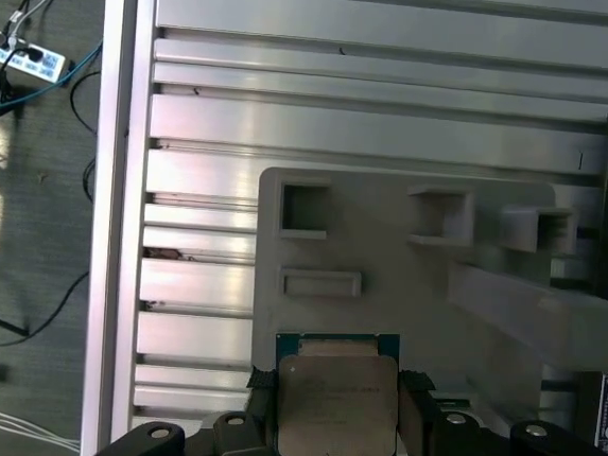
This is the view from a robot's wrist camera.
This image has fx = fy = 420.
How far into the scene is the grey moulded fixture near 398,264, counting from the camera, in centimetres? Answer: 30.4
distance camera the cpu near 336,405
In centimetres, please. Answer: 14.9
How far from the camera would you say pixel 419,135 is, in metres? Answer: 0.307
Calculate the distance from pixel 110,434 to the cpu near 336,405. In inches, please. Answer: 9.7
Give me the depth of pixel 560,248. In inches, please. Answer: 10.7
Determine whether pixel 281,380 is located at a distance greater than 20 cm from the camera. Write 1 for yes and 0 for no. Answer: 0
